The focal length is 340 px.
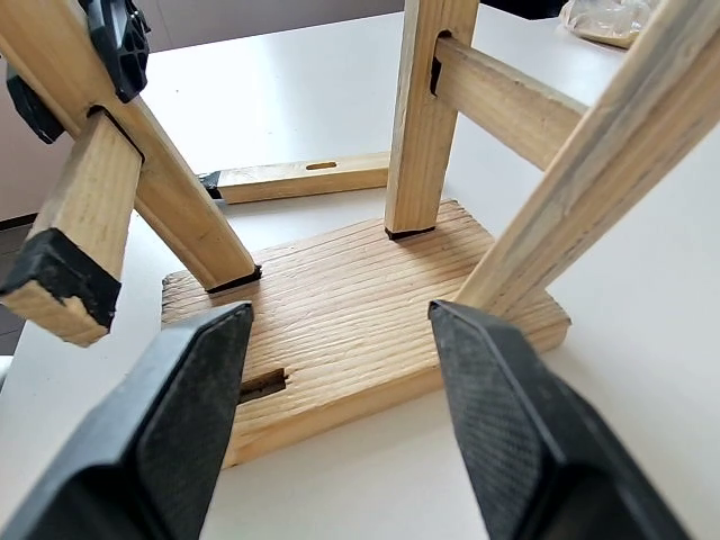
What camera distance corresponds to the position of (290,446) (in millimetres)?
180

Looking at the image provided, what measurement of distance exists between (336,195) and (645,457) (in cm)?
28.4

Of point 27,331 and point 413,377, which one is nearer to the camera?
point 413,377

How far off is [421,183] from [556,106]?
105 millimetres

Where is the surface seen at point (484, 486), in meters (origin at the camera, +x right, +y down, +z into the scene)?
(0.027, 0.040, 0.070)

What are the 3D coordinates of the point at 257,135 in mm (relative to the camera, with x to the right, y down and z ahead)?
(-118, -188, 419)

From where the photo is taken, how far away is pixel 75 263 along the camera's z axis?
3.58 inches

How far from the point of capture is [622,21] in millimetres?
514

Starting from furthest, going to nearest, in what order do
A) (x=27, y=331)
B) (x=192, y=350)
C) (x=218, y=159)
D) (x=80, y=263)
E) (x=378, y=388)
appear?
(x=218, y=159), (x=27, y=331), (x=378, y=388), (x=80, y=263), (x=192, y=350)

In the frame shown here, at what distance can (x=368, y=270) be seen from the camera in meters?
0.224

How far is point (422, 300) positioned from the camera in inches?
7.99

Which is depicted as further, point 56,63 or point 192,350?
point 56,63

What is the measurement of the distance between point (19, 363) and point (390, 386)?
0.833ft

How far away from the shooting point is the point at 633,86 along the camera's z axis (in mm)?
83

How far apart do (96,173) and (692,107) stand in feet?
0.565

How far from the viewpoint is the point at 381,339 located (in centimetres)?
18.9

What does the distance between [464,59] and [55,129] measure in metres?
0.177

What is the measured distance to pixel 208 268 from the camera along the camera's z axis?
208mm

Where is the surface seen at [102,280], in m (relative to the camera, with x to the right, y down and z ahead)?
(-0.072, -0.002, 0.098)

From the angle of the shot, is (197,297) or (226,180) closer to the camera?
(197,297)

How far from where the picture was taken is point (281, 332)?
0.198 meters

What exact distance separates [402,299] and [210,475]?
147mm

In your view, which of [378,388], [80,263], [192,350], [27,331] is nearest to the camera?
[192,350]
